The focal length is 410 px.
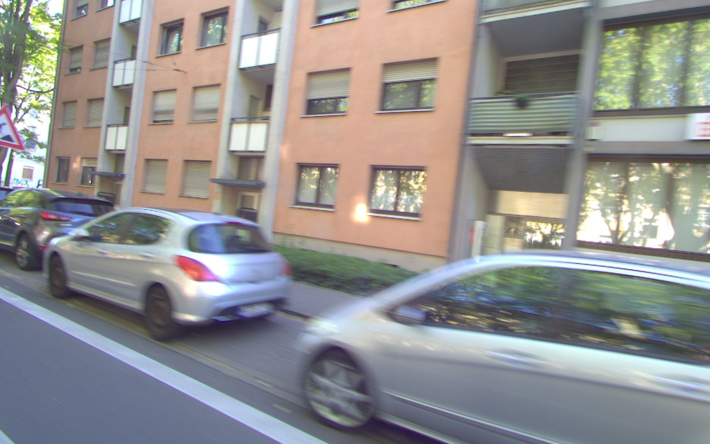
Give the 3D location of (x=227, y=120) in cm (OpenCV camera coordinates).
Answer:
(-462, -355, 1525)

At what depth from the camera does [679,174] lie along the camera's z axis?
834 centimetres

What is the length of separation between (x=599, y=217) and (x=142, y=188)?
58.0ft

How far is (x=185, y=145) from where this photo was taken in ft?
55.4

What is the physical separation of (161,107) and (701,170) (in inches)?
744

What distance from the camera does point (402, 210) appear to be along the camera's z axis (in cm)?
1166

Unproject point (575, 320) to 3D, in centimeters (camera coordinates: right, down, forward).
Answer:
(135, 58, 244)

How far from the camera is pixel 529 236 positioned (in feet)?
41.4

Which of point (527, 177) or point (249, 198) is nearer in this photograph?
point (527, 177)

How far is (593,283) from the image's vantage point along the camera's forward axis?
2556 millimetres

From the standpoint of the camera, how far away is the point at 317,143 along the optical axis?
43.3 ft

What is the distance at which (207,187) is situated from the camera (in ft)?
53.4

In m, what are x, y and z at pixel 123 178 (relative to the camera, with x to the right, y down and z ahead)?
(-10.32, -1.88, 18.79)

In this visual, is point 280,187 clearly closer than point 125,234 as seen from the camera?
No

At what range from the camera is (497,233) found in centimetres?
1121

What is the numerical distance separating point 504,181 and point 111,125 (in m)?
18.1

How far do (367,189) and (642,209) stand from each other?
676cm

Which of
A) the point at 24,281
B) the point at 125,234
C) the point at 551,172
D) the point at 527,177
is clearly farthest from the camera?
the point at 527,177

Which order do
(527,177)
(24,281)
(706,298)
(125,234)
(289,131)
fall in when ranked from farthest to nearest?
(289,131)
(527,177)
(24,281)
(125,234)
(706,298)

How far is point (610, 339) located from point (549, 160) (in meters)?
6.47

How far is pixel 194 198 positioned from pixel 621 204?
46.8 ft

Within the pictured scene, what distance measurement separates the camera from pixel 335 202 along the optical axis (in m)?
12.6

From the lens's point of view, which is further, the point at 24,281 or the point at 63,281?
the point at 24,281
